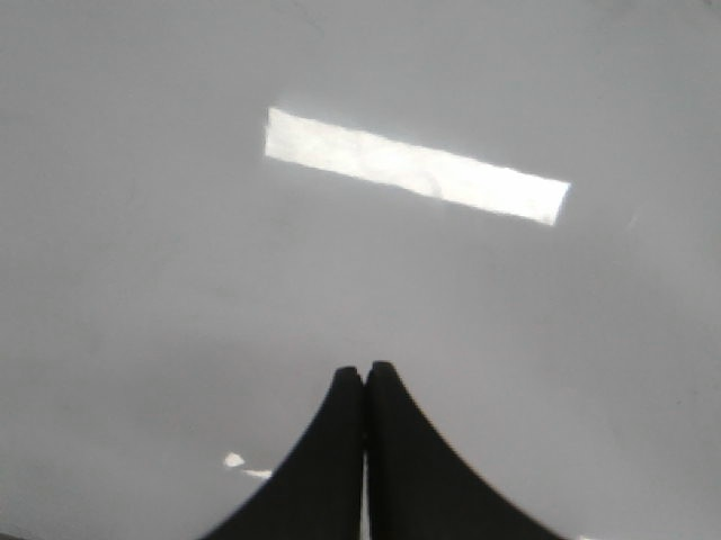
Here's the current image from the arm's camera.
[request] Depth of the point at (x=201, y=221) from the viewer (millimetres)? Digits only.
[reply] 205
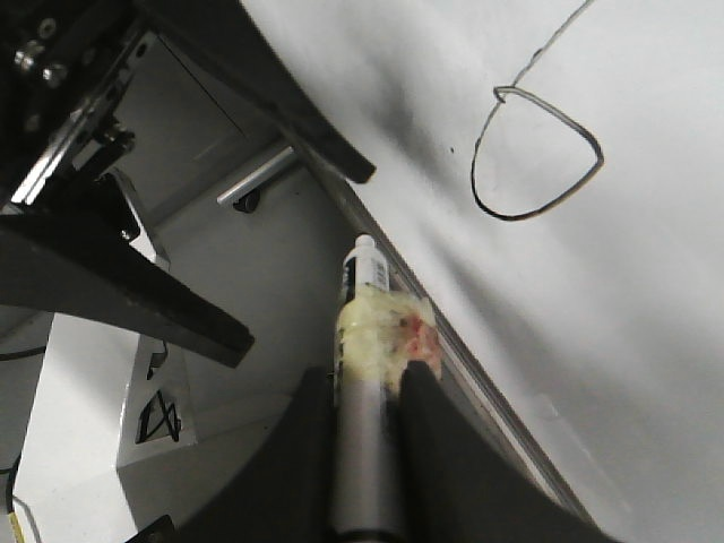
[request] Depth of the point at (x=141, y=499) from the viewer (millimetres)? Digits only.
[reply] 545
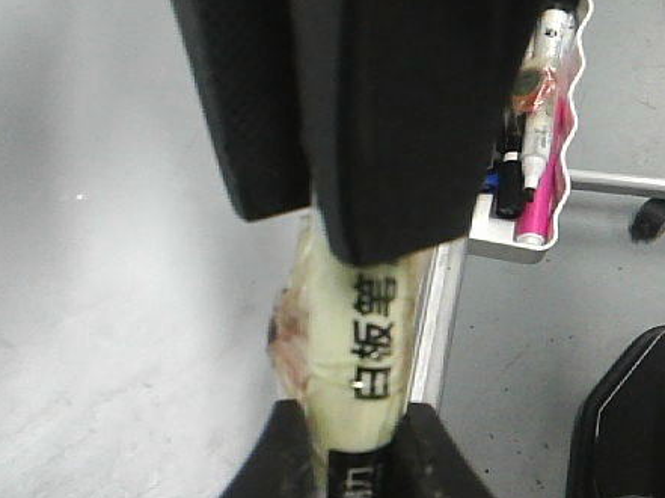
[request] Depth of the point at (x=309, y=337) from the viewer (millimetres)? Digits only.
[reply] 112
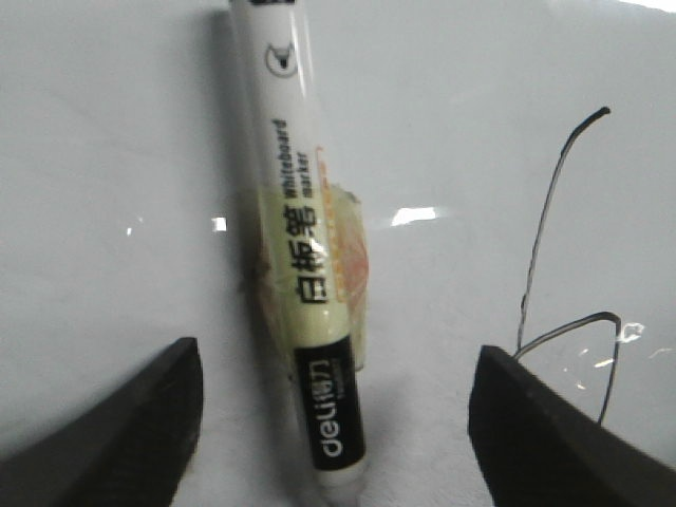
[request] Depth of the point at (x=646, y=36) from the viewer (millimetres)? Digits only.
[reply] 183
